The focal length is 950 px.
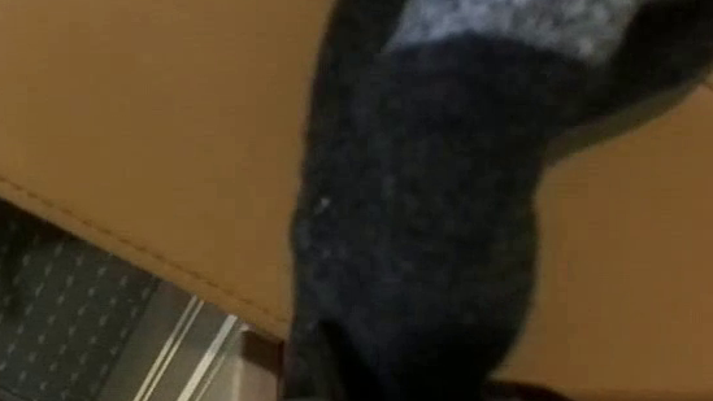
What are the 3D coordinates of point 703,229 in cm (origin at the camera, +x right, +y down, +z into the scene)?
(7.5, 0.7, 22.4)

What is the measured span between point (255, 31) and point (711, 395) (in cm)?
14.0

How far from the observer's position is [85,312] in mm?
1017

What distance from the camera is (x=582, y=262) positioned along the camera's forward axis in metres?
0.225

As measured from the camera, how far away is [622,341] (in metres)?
0.234

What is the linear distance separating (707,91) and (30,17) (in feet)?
0.459

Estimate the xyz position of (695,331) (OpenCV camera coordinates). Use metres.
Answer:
(0.078, 0.031, 0.233)

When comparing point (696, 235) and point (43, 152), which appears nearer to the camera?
point (43, 152)

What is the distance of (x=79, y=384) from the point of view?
3.434ft

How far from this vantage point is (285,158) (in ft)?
0.686

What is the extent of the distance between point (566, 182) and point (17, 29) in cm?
12.2

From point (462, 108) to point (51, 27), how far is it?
0.103 m

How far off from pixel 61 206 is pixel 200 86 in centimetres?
4.2

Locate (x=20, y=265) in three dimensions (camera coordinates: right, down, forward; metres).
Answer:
(-0.364, 0.069, 0.993)

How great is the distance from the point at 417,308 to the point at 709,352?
12.8 centimetres

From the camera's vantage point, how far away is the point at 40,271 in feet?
3.269

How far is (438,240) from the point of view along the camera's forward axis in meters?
0.131

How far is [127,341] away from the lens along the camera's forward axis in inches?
40.33

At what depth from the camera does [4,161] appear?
0.202 m
